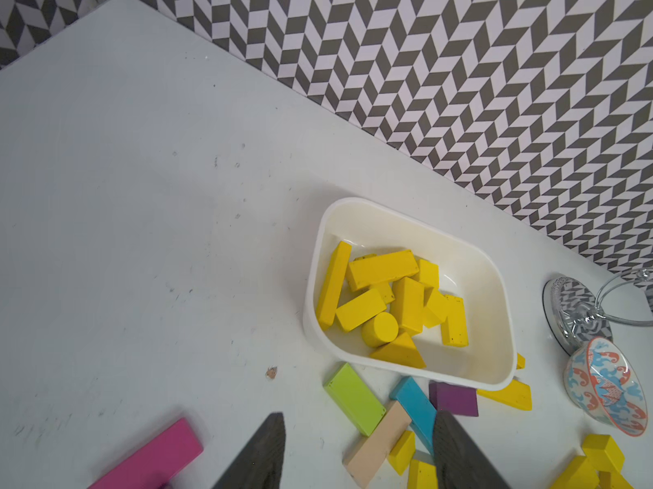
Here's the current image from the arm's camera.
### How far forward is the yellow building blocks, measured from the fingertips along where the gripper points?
22.1 cm.

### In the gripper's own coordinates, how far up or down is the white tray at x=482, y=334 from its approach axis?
Down by 15.3 cm.

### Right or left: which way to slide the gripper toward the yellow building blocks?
Right.

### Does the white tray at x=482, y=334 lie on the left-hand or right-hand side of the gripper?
Right.

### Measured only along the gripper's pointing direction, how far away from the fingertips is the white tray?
21.5 cm.

